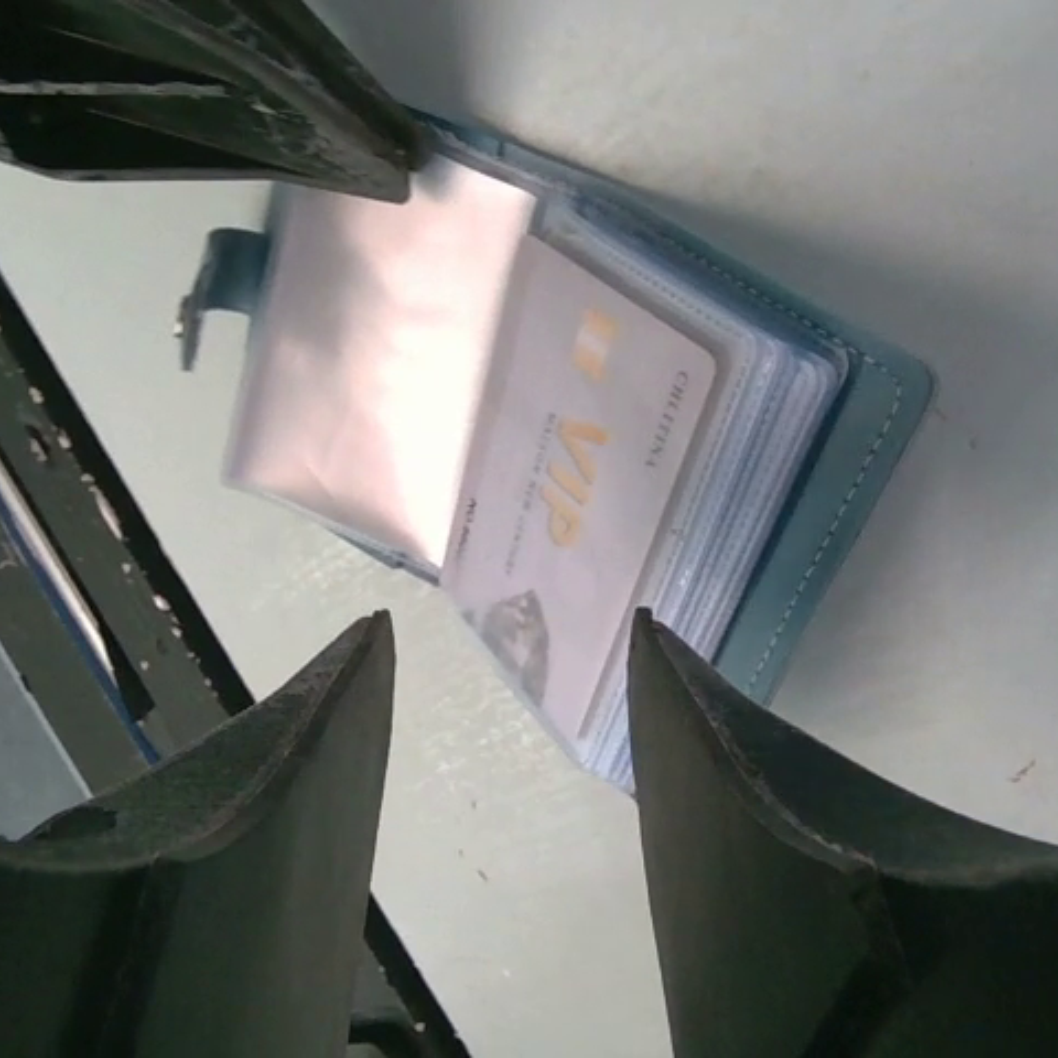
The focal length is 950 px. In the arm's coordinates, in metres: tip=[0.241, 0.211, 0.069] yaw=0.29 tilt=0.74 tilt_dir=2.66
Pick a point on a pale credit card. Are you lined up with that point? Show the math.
Pale credit card: pixel (596, 397)
Going straight down, the gripper lands at: (605, 562)
Error right in the image ≈ -0.007 m
Error up in the image ≈ 0.028 m
Image right, in the arm's axes = (cos(yaw), sin(yaw)) = (cos(0.29), sin(0.29)) = (0.958, 0.286)
Image up, in the arm's axes = (-sin(yaw), cos(yaw)) = (-0.286, 0.958)
Move = error right × image right + error up × image up = -0.007 × (0.958, 0.286) + 0.028 × (-0.286, 0.958) = (-0.015, 0.025) m
New position = tip + move = (0.241, 0.211) + (-0.015, 0.025) = (0.226, 0.236) m
Distance to move = √((-0.015)² + 0.025²) = 0.029 m
Lined up (within 0.02 m)? 0.029 ≥ 0.02, so no
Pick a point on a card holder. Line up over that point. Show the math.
Card holder: pixel (882, 397)
Going straight down, the gripper lands at: (605, 562)
Error right in the image ≈ 0.040 m
Error up in the image ≈ 0.031 m
Image right, in the arm's axes = (cos(yaw), sin(yaw)) = (cos(0.29), sin(0.29)) = (0.958, 0.286)
Image up, in the arm's axes = (-sin(yaw), cos(yaw)) = (-0.286, 0.958)
Move = error right × image right + error up × image up = 0.040 × (0.958, 0.286) + 0.031 × (-0.286, 0.958) = (0.029, 0.041) m
New position = tip + move = (0.241, 0.211) + (0.029, 0.041) = (0.270, 0.252) m
Distance to move = √(0.029² + 0.041²) = 0.050 m
Already lined up (within 0.02 m)? 0.050 ≥ 0.02, so no
